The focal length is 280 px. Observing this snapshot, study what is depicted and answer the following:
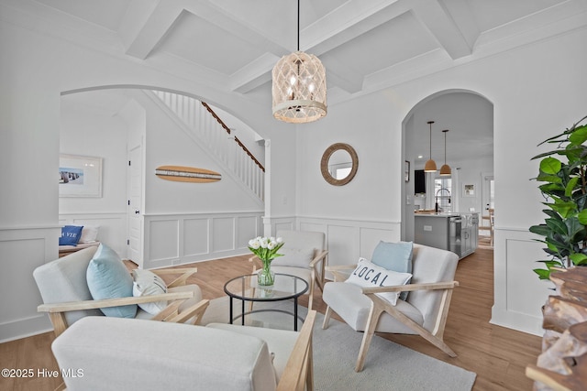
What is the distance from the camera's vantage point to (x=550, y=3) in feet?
7.61

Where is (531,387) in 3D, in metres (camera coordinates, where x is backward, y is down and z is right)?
(-1.72, 1.20, 1.49)

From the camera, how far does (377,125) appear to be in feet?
12.1

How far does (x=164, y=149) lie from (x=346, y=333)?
417 centimetres

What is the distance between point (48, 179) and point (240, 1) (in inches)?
91.2

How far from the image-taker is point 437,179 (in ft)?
35.7

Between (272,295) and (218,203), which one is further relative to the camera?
(218,203)

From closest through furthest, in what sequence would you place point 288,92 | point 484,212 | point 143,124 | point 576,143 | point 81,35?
point 576,143 < point 288,92 < point 81,35 < point 143,124 < point 484,212

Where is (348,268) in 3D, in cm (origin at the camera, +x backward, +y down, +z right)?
(-267, 71, 54)

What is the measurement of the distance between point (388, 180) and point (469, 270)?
2.42m

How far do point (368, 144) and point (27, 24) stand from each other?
12.1 feet

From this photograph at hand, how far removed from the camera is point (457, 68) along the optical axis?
9.79ft

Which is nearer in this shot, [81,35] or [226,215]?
[81,35]

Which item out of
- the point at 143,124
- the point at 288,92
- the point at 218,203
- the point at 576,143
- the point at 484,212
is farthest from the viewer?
the point at 484,212

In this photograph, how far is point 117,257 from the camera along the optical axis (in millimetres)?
1961

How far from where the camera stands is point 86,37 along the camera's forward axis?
8.70 feet

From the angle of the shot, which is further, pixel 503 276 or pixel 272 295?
pixel 503 276

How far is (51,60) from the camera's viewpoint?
250 cm

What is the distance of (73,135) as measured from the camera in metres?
4.91

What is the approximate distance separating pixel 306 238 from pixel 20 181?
2818 millimetres

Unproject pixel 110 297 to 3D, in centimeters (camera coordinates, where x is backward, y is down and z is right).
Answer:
(-171, 63, -113)

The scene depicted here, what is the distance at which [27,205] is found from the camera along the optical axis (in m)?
2.39

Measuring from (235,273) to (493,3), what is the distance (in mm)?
4370
